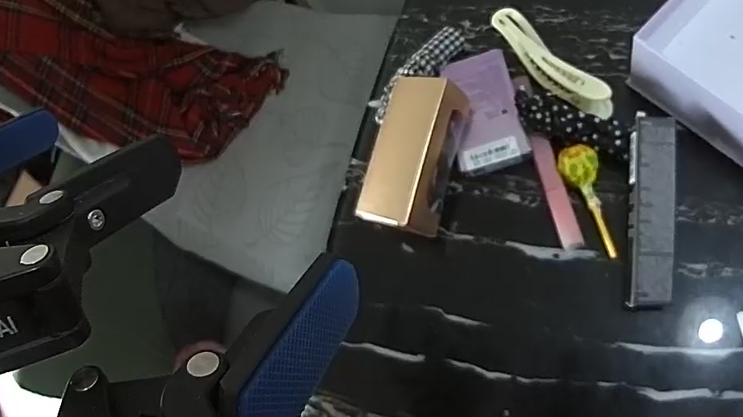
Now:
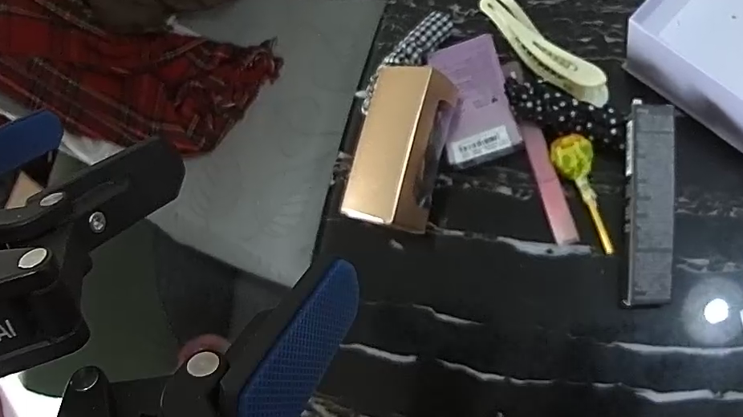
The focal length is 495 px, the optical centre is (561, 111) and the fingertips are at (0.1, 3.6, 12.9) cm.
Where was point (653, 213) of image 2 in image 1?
[655, 219]
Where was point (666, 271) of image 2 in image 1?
[667, 274]
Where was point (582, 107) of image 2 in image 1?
[588, 119]
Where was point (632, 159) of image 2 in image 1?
[636, 168]
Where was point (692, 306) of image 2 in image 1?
[692, 309]
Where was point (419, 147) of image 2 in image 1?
[432, 155]
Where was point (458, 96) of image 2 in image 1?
[470, 107]
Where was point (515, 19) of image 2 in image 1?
[525, 35]
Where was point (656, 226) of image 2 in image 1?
[658, 232]
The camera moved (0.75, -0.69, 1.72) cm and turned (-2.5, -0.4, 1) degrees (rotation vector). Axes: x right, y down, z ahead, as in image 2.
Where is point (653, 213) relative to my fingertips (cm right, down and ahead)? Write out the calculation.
Match in image 1: (655, 219)
Lens distortion: small
Corrected for the turn = (655, 219) rotated by (2.5, 0.4, -1) degrees = (659, 195)
Shift in y = 195 - 213 = -18 px
Pixels from centre = 195 - 111 = 84 px
Depth = (focal length * move down - pixels from centre * move ahead) / shift = (495 * (-0.69) - 84 * 1.72) / (-18) = (-341.55 - 144.48) / (-18) = -486.03 / (-18) = 27.0 cm
Right of the camera ≈ 5.1 cm
Down from the camera ≈ 5.7 cm
Offset = (right, down, depth) - fingertips = (5.1, 5.7, 27.0) - (0.1, 3.6, 12.9) = (5.0, 2.1, 14.1) cm
Would the fingertips close on that exact spot? no
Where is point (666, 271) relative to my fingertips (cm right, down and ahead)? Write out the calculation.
Match in image 1: (667, 274)
Lens distortion: small
Corrected for the turn = (667, 274) rotated by (2.5, 0.4, -1) degrees = (672, 249)
Shift in y = 249 - 271 = -22 px
Pixels from centre = 249 - 111 = 138 px
Depth = (focal length * move down - pixels from centre * move ahead) / shift = (495 * (-0.69) - 138 * 1.72) / (-22) = (-341.55 - 237.36) / (-22) = -578.91 / (-22) = 26.3 cm
Right of the camera ≈ 5.9 cm
Down from the camera ≈ 9.0 cm
Offset = (right, down, depth) - fingertips = (5.9, 9.0, 26.3) - (0.1, 3.6, 12.9) = (5.8, 5.4, 13.4) cm
Would the fingertips close on that exact spot? no
